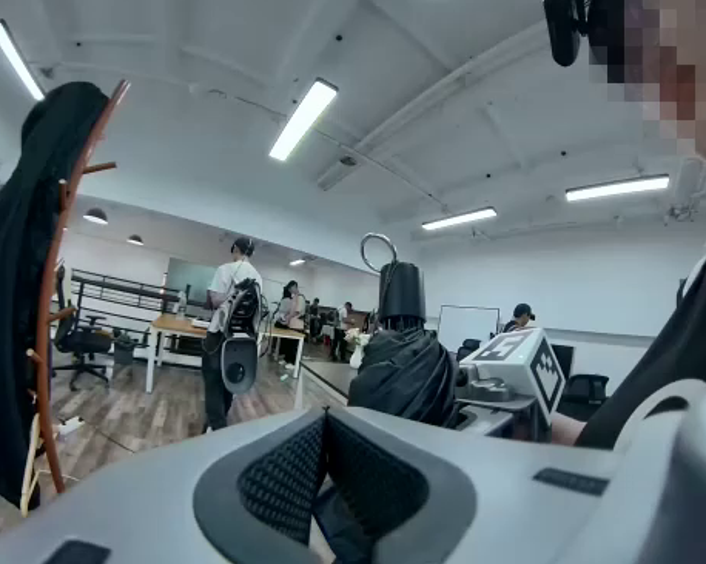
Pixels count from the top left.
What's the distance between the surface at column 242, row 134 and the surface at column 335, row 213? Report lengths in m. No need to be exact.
2.05

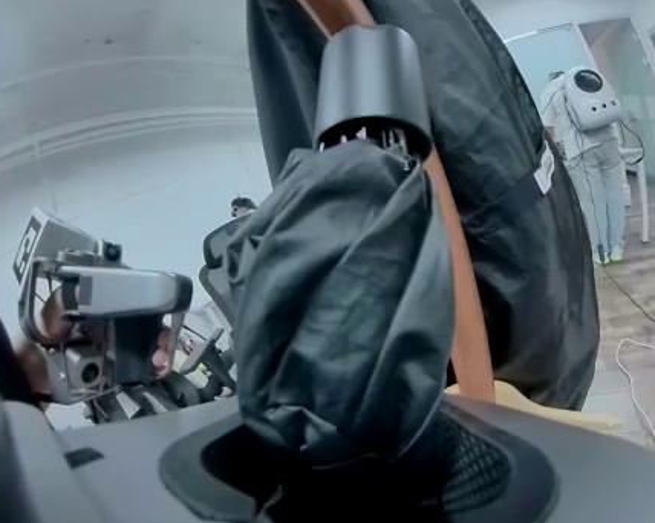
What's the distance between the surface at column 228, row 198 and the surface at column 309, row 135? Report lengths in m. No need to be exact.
3.26

